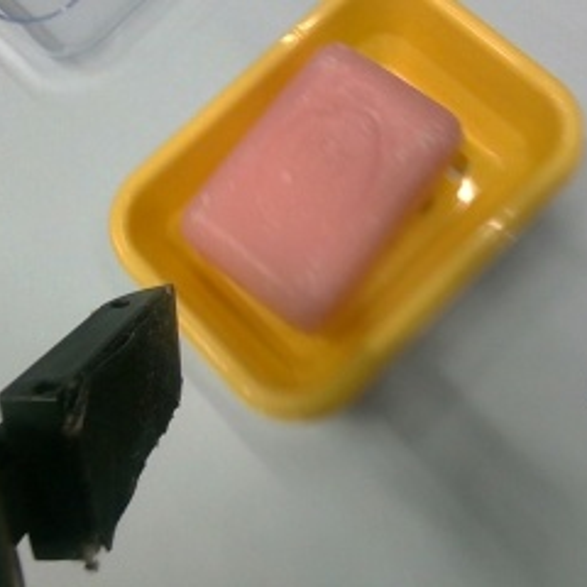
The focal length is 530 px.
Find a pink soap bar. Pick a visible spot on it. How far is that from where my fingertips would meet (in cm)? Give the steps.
Where the fingertips would meet: at (376, 324), depth ≈ 11.2 cm
Pink soap bar: at (297, 211), depth ≈ 14.6 cm
Forward = object depth - fingertip depth = 14.6 - 11.2 = 3.4 cm
Right of the fingertips ≈ -1.9 cm
Down from the fingertips ≈ -2.9 cm
Straight-line distance = √(forward² + right² + down²) = √(3.4² + (-1.9)² + (-2.9)²) = 4.9 cm
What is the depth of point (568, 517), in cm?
16.4
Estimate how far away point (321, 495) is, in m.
0.17
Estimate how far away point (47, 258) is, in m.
0.20
